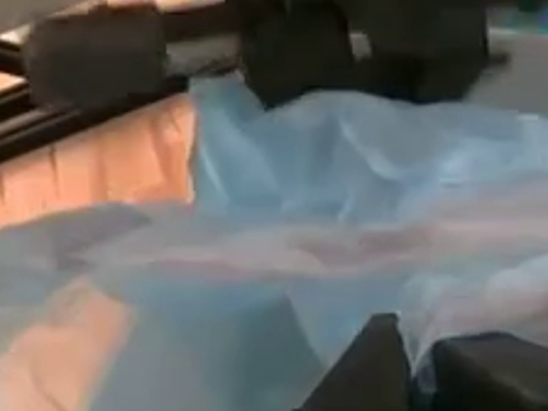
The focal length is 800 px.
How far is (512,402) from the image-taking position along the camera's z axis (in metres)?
0.065

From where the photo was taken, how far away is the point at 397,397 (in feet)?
0.255

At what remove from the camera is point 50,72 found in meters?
0.194

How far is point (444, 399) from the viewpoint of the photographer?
0.077 m

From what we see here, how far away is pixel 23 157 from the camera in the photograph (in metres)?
0.734

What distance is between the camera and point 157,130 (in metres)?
0.704

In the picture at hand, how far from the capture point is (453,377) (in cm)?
8.3
